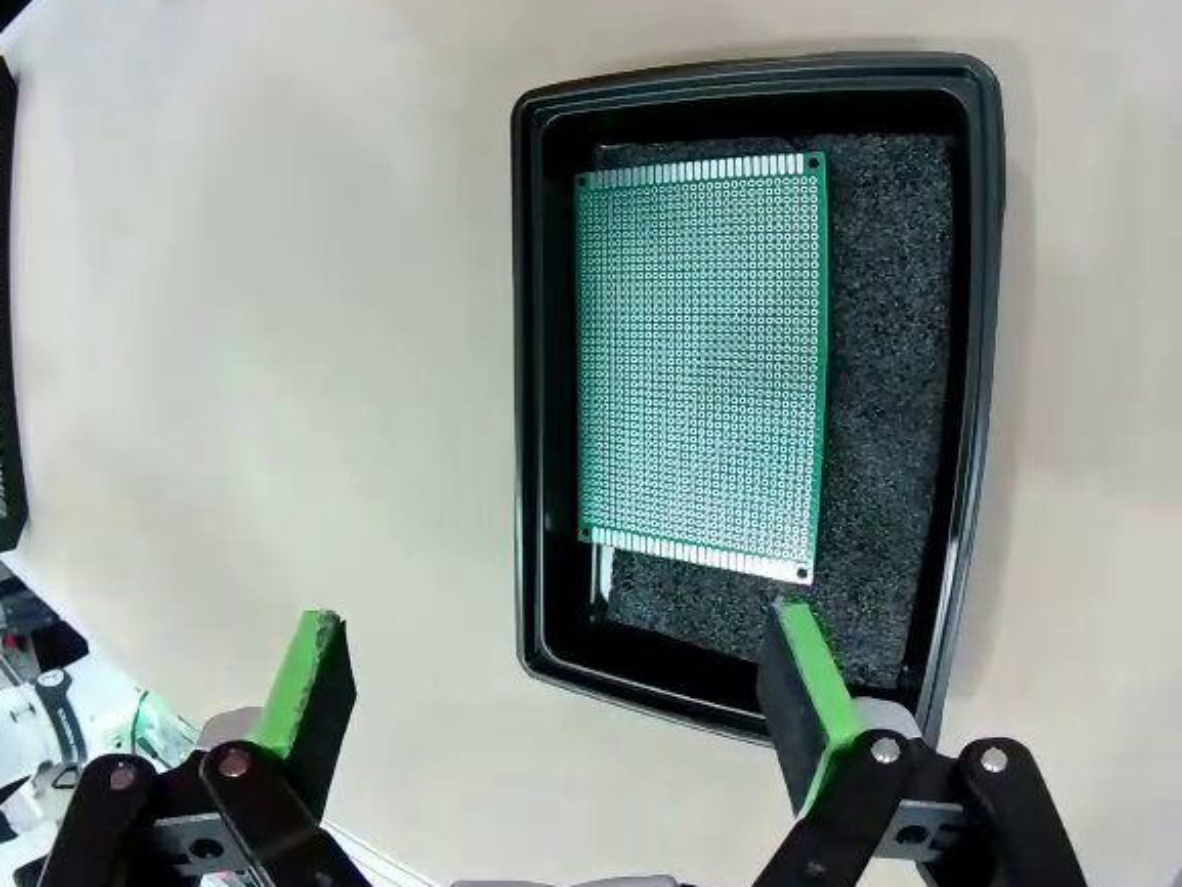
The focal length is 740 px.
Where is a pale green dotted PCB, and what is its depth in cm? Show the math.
Position in the image: (701, 255)
Opposite edges: (701, 160), (701, 564)
Span in pixels = 564 - 160 = 404 px
Real span ≈ 12.0 cm
Distance = focal length * real span / span in pixels = 740 * 12.0 / 404 = 22.0 cm
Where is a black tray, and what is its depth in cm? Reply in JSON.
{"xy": [861, 91], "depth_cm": 15.9}
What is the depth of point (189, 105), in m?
0.357
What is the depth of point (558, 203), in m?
0.218
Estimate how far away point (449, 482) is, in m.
0.287
